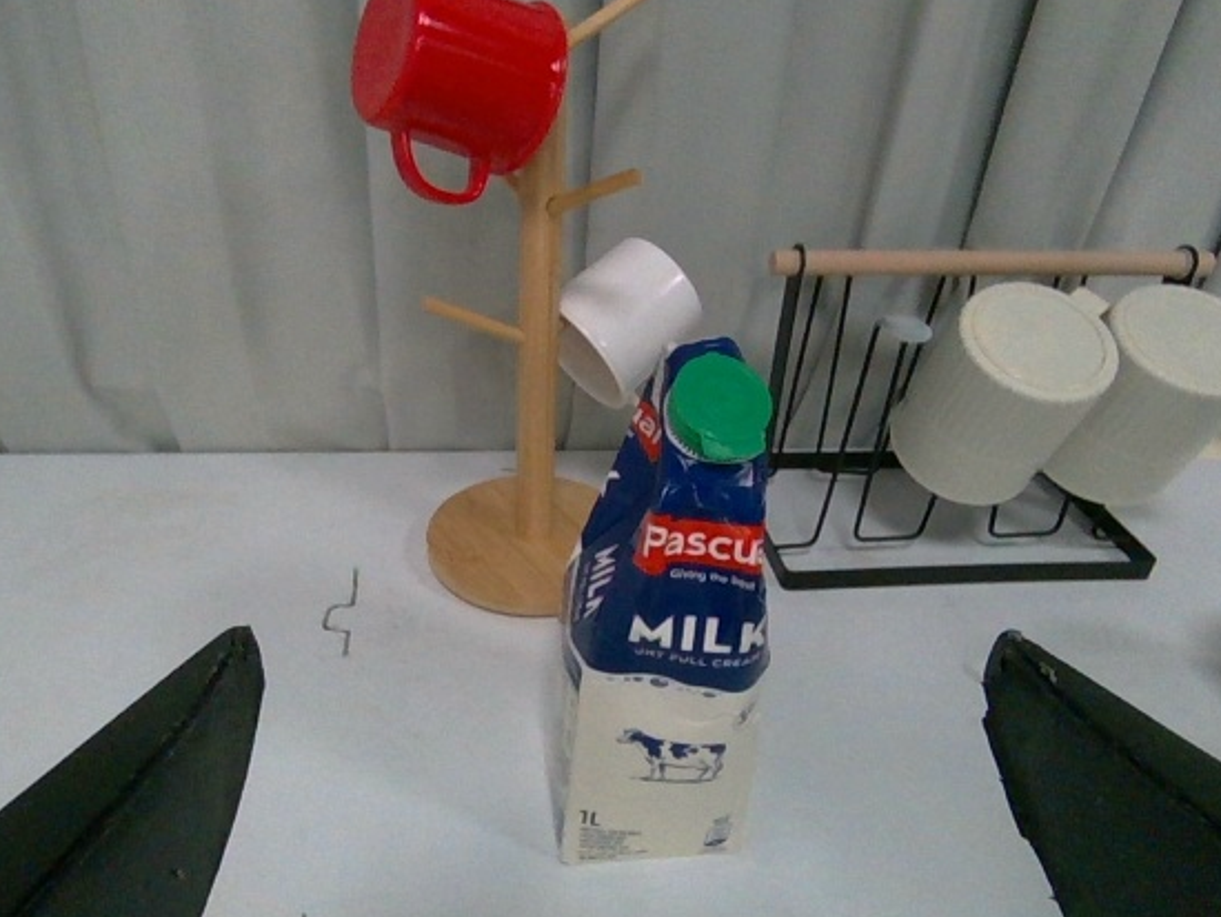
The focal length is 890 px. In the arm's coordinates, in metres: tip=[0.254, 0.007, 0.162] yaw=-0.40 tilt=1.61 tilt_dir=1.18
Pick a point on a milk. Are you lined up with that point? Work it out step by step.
Milk: at (671, 613)
Where the gripper would land if lowered straight down: below the picture
Gap right in the picture ~ 0.039 m
Gap up in the picture ~ 0.140 m
Picture right, in the arm's axes = (cos(yaw), sin(yaw)) = (cos(-0.40), sin(-0.40)) = (0.921, -0.389)
Picture up, in the arm's axes = (-sin(yaw), cos(yaw)) = (0.389, 0.921)
Move = gap right * picture right + gap up * picture up = 0.039 * (0.921, -0.389) + 0.140 * (0.389, 0.921) = (0.090, 0.114) m
Goal = tip + move = (0.254, 0.007) + (0.090, 0.114) = (0.344, 0.121) m
Length of the move = sqrt(0.090**2 + 0.114**2) = 0.145 m
Lined up (within 0.02 m)? 0.145 >= 0.02, so no
